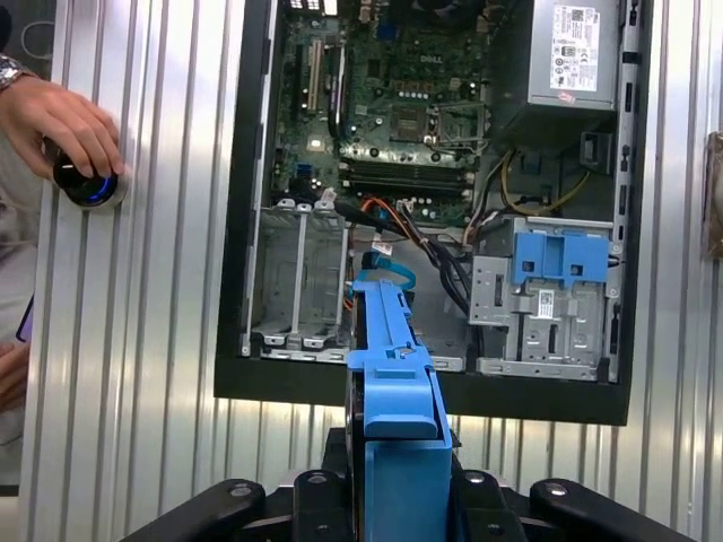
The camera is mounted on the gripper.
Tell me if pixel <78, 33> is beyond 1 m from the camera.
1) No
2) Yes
1)

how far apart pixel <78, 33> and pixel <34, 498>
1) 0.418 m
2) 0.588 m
2)

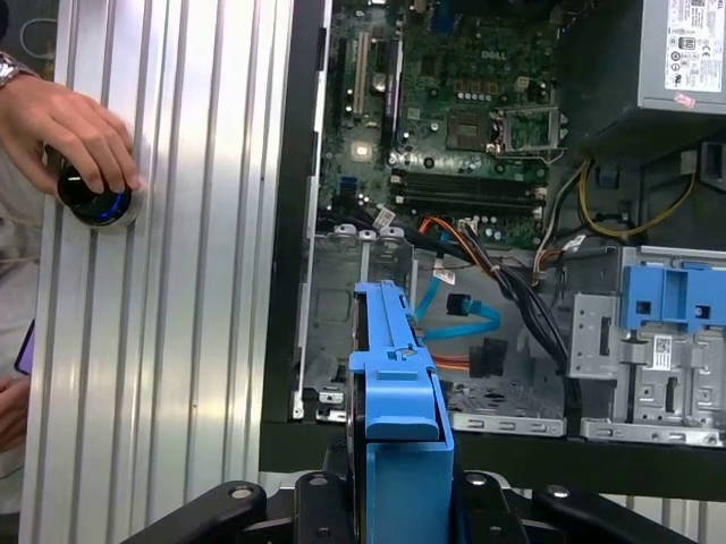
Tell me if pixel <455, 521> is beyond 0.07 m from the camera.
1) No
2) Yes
2)

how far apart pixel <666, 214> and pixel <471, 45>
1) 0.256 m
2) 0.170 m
1)

